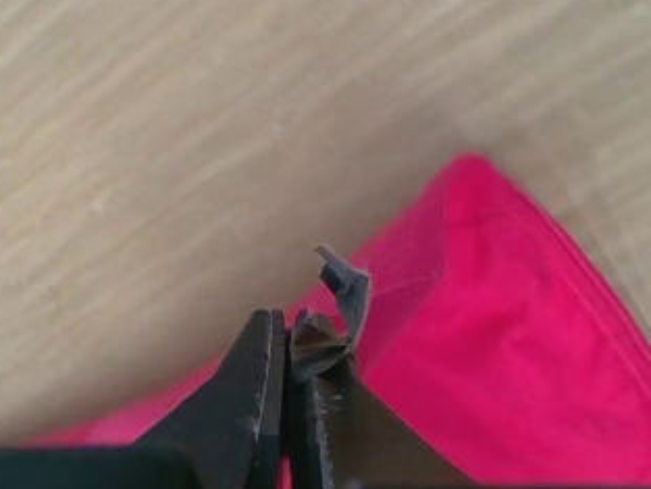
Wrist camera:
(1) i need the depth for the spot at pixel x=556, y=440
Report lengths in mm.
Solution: 316 mm.
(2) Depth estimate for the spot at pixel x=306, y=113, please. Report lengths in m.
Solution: 0.350 m.
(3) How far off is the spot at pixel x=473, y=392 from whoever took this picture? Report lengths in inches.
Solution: 12.7 in.
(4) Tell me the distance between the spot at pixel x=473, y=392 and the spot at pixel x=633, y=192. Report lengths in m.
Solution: 0.098 m.
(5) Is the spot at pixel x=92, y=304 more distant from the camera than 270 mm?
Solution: Yes.
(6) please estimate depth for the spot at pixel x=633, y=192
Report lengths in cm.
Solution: 30.6 cm.
